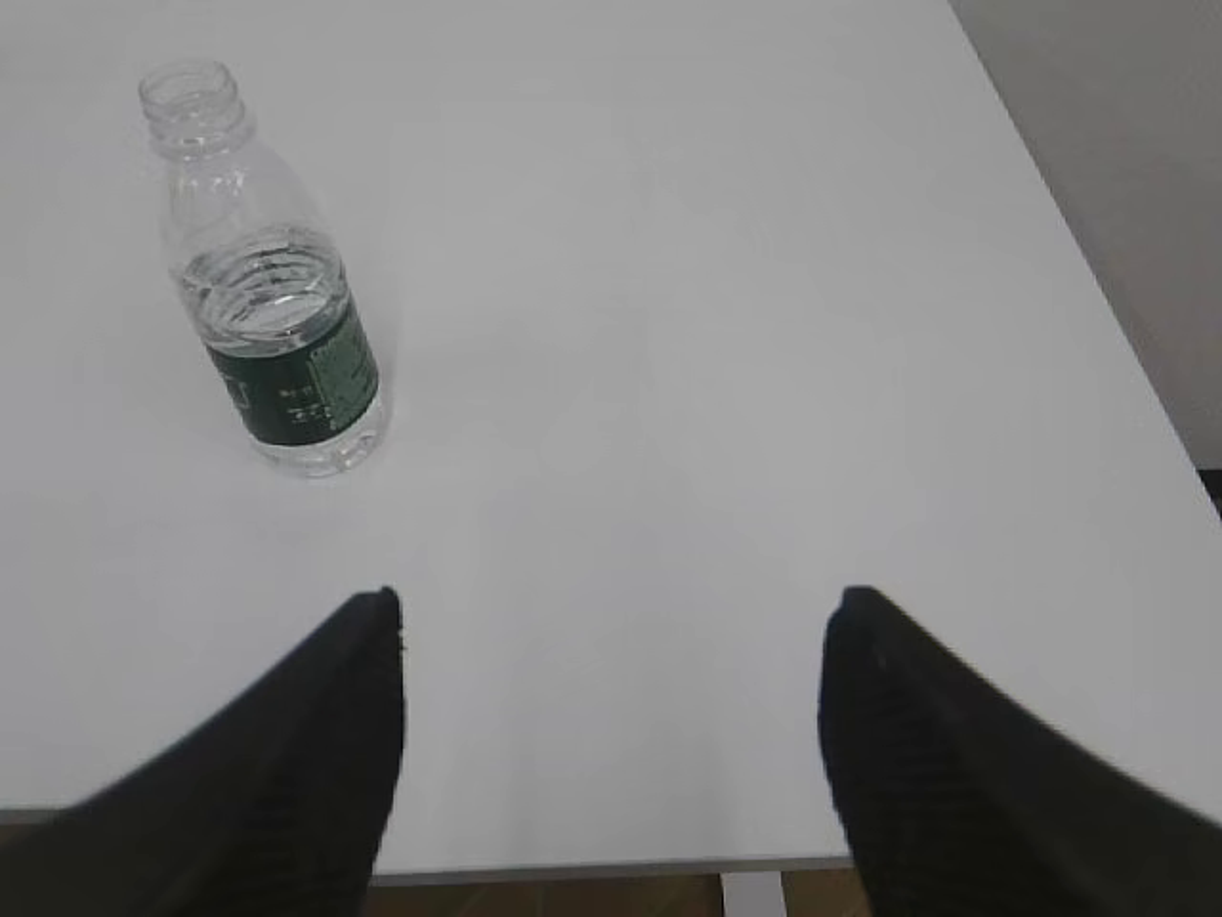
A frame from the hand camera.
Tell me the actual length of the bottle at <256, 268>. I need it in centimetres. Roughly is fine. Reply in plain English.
The physical length of the bottle at <256, 268> comes to roughly 17 cm.
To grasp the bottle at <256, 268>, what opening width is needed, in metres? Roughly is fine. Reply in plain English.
The bottle at <256, 268> has a width of 0.06 m.
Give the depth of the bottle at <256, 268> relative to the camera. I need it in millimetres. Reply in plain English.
The bottle at <256, 268> sits 330 mm from the camera.
